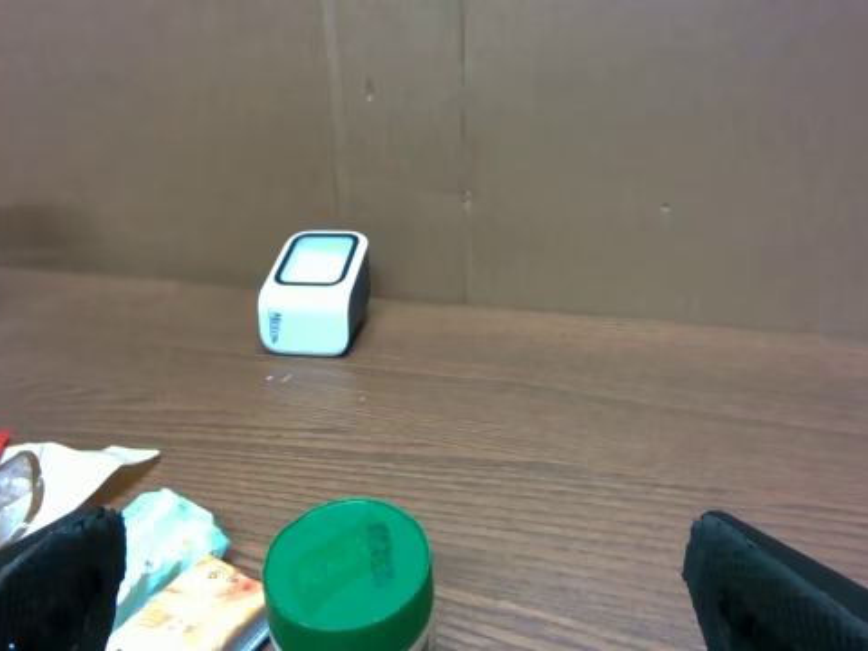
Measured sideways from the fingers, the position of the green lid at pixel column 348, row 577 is 2.3 cm left.
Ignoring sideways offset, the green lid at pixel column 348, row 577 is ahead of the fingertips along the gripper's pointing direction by 8.9 cm.
